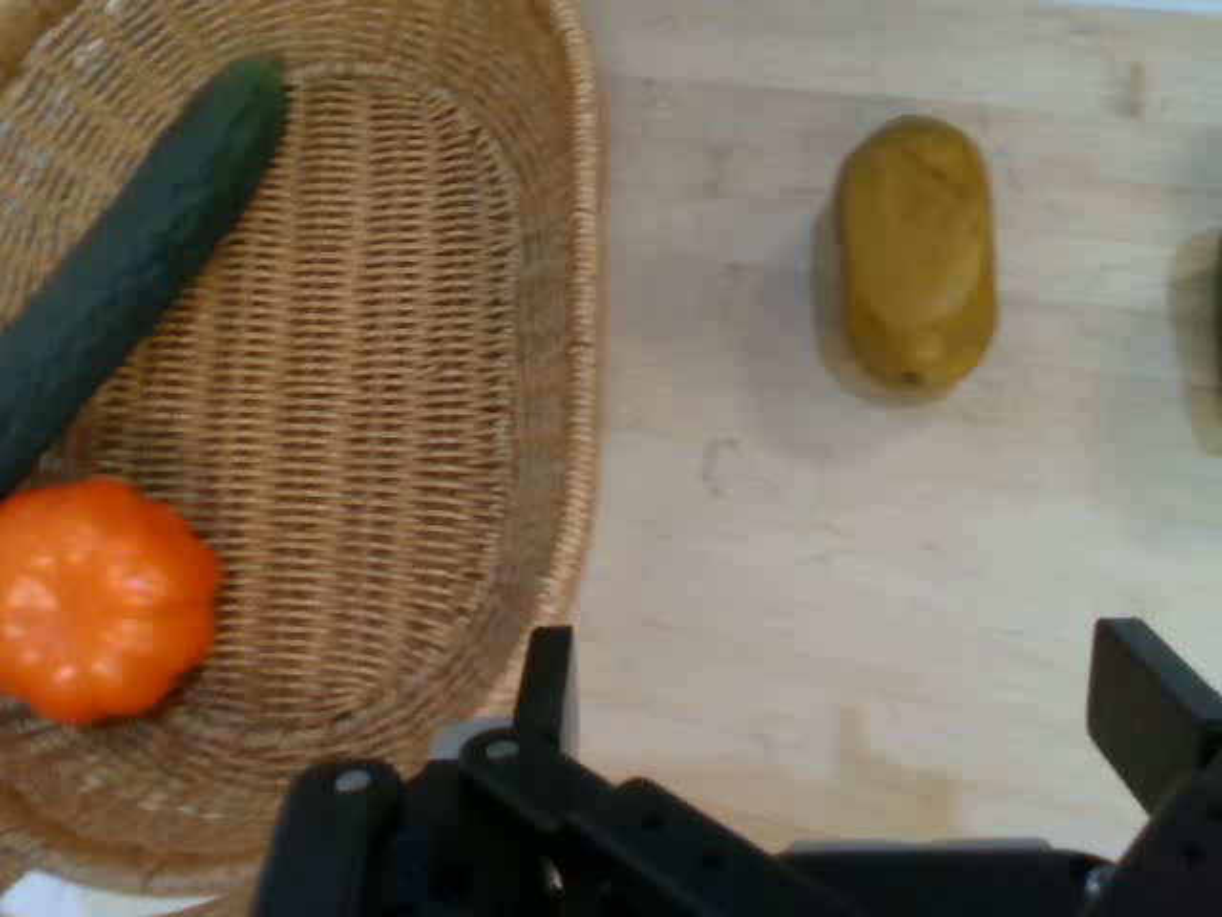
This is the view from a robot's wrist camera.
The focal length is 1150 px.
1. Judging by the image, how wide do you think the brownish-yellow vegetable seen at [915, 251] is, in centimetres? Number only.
4.8
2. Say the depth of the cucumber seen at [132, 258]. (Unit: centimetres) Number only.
41.3
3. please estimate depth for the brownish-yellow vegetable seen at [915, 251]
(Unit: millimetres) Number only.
365
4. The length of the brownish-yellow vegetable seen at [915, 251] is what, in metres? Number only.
0.091
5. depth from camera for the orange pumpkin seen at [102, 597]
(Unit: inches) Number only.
14.8
